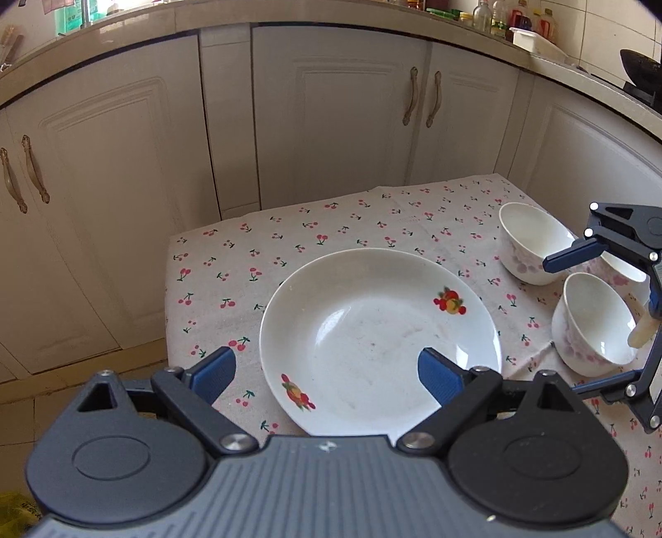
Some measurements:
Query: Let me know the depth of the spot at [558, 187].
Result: ~0.667 m
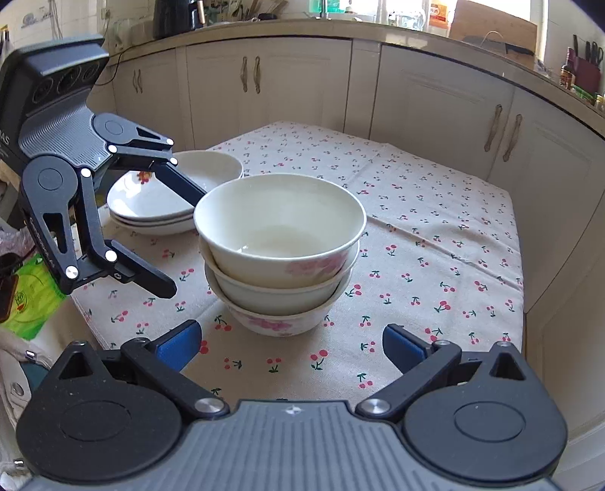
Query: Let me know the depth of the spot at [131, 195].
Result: ~0.341 m
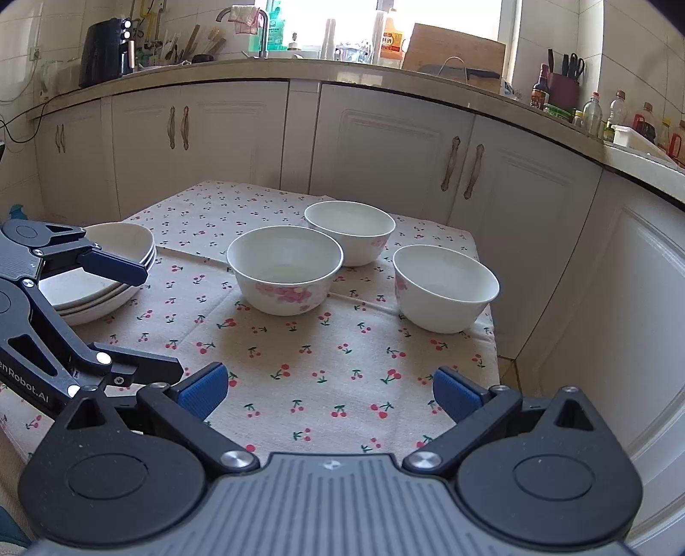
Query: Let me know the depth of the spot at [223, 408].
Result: ~0.206 m
